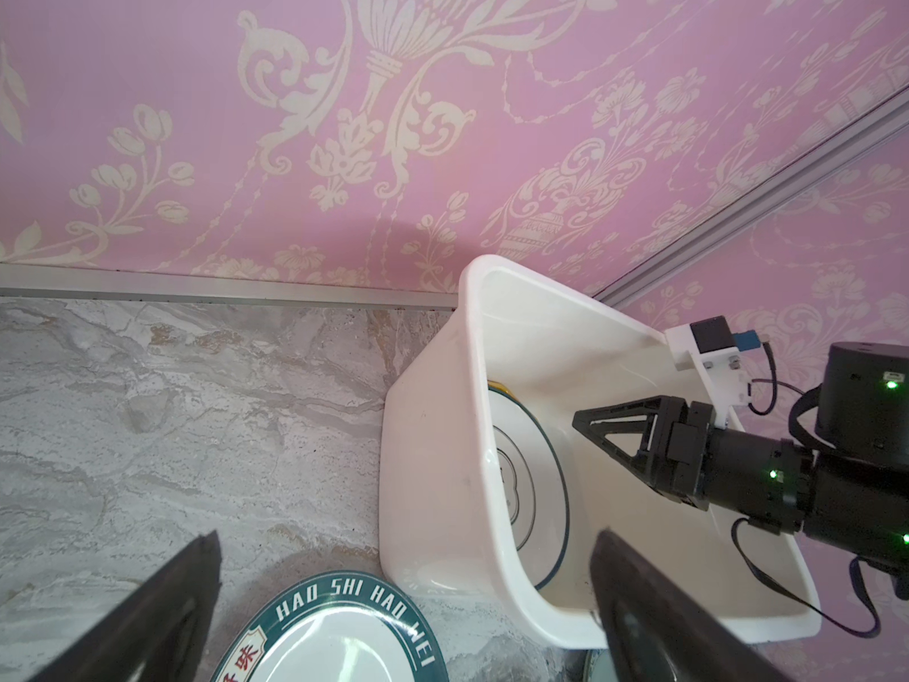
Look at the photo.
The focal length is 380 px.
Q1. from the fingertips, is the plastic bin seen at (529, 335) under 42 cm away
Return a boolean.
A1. True

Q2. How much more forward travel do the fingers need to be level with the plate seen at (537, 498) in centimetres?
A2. 22.2

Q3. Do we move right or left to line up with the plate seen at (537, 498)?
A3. right

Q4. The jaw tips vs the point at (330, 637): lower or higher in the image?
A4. Higher

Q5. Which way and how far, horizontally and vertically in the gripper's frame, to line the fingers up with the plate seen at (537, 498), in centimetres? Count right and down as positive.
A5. (13.7, 23.5)

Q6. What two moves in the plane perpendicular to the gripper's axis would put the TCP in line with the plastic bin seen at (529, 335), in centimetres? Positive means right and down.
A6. (11.8, 7.7)

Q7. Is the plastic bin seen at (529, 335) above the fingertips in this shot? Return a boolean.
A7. True

